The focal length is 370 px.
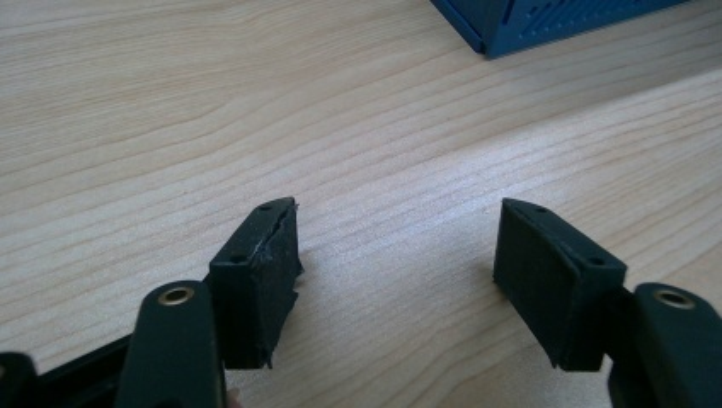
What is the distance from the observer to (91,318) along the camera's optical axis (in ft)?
0.330

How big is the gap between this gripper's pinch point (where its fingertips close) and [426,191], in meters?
0.019

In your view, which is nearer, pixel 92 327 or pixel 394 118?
pixel 92 327

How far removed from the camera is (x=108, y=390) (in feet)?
0.195

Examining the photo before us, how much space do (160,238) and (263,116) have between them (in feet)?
0.185

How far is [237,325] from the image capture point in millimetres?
68

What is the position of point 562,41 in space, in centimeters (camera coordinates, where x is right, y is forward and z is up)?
(8.9, 16.1, 7.2)

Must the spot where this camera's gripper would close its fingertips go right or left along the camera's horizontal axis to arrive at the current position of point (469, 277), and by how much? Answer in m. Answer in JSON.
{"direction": "right", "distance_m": 0.022}

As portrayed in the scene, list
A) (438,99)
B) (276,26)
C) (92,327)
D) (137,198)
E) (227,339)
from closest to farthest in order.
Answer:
(227,339), (92,327), (137,198), (438,99), (276,26)

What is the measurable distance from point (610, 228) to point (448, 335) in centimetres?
6.4

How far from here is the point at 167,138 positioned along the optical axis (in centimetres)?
13.3

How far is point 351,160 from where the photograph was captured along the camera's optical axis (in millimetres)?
128

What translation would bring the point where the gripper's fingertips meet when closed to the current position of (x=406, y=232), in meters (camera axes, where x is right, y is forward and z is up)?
(0.004, 0.001, -0.001)

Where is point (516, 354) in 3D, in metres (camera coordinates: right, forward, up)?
(0.041, 0.097, -0.040)

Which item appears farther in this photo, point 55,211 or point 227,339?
point 55,211

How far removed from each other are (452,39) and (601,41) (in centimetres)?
6.6

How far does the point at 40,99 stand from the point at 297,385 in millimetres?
148

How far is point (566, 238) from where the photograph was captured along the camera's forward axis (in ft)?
0.225

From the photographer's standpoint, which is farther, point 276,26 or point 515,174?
point 276,26

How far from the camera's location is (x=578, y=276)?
6.1cm

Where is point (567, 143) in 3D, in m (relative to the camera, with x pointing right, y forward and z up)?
(0.075, 0.133, 0.022)

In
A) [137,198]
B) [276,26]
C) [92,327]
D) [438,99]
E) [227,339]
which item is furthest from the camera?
[276,26]

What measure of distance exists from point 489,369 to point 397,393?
25 millimetres

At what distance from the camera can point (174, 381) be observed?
48 millimetres

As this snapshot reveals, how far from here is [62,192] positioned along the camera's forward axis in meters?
0.121

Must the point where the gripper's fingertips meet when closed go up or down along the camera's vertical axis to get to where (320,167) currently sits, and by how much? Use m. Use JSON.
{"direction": "up", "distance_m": 0.020}

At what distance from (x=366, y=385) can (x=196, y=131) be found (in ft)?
0.341
